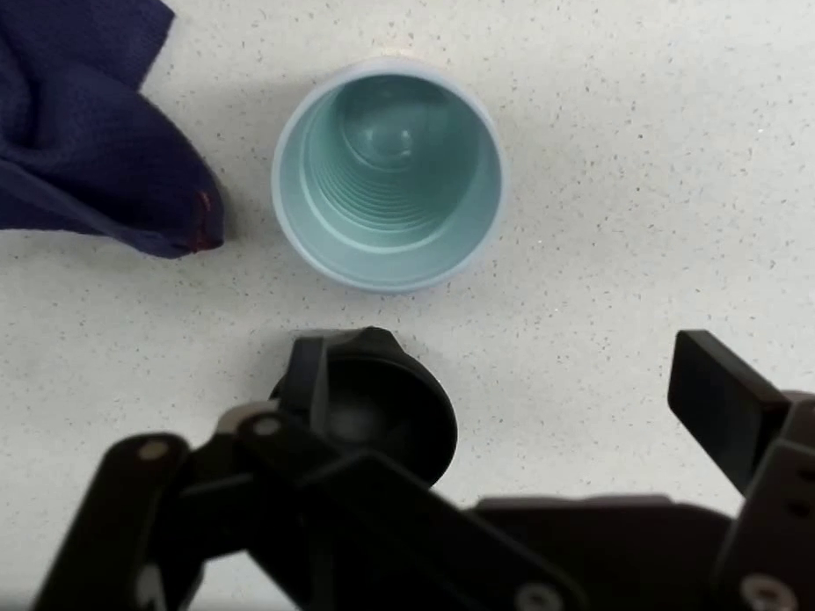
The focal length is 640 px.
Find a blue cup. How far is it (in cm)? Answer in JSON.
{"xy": [390, 159], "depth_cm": 37.0}
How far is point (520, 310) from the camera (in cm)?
43.3
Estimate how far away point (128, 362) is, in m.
0.470
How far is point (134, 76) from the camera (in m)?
0.371
